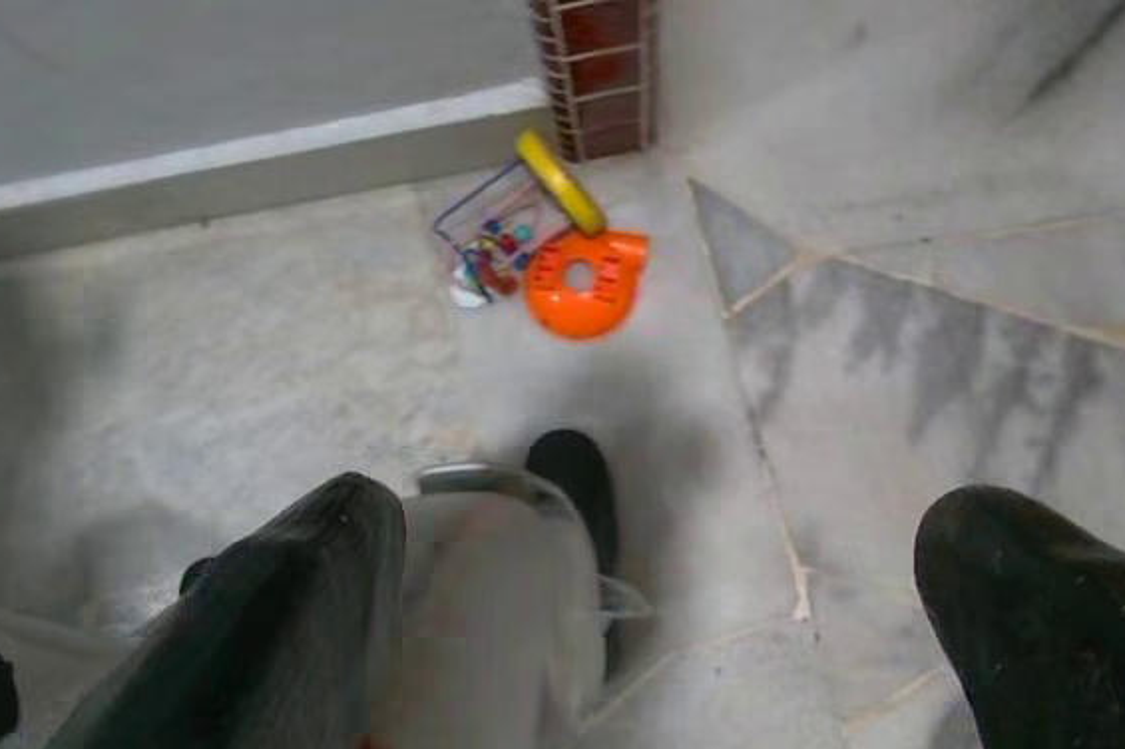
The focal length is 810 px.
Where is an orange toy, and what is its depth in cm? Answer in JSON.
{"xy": [574, 313], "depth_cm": 62.9}
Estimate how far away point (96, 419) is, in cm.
67.1
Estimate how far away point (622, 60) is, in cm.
49.8
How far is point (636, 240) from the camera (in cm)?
62.3
